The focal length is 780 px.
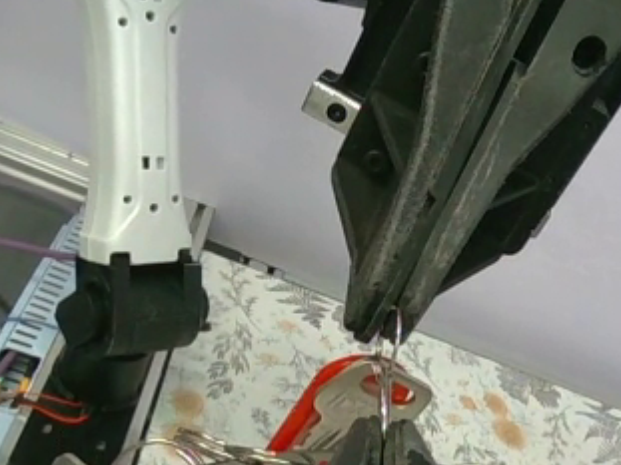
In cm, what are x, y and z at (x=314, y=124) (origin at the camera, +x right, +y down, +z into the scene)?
(0.6, -10.7, 81.6)

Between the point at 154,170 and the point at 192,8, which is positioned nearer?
the point at 154,170

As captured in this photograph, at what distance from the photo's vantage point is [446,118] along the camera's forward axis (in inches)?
6.75

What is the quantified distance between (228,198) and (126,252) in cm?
35.4

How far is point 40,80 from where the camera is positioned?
2.695 feet

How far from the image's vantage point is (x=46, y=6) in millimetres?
781

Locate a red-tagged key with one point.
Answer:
[342,402]

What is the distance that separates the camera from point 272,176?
33.60 inches

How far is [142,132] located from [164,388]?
9.41 inches

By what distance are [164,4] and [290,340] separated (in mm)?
361

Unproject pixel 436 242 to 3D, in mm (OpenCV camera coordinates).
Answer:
(27, 2, 165)

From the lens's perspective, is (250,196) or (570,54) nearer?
(570,54)

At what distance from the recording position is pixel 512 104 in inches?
6.89

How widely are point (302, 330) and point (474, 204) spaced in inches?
24.94

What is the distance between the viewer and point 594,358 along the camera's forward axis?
95.3 centimetres

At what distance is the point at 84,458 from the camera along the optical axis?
569mm

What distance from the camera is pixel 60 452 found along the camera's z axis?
0.57m

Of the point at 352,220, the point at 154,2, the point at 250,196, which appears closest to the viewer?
the point at 352,220
